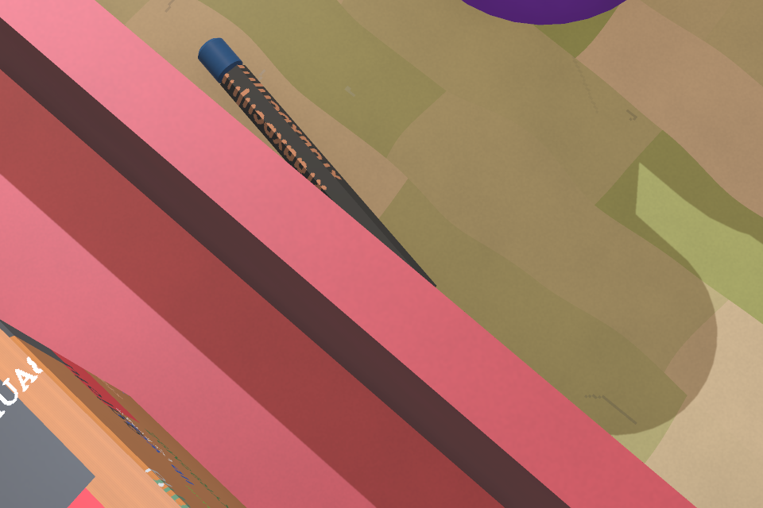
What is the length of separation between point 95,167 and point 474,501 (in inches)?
5.00

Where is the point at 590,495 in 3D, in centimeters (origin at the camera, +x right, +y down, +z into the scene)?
(2.9, 3.3, 15.1)

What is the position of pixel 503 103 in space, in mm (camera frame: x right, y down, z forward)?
(32, -39, 289)

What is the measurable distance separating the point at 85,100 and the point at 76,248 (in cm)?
10.7

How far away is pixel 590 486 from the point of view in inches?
5.96

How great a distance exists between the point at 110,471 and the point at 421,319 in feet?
0.236

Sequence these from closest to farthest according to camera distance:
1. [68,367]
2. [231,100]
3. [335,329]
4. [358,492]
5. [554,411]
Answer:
[554,411]
[335,329]
[68,367]
[358,492]
[231,100]

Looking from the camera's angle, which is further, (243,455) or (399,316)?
(243,455)

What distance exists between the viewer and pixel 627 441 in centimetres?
27.1

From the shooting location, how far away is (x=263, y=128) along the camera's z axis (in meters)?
0.282

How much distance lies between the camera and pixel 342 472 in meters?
0.267

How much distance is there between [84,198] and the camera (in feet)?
0.922

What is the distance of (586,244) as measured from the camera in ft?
0.922

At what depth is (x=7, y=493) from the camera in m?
0.197

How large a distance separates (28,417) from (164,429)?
65 mm

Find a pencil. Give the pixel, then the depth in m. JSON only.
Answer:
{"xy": [292, 140], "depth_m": 0.279}

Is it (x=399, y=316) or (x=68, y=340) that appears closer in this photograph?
(x=399, y=316)

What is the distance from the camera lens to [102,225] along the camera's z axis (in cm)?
28.0
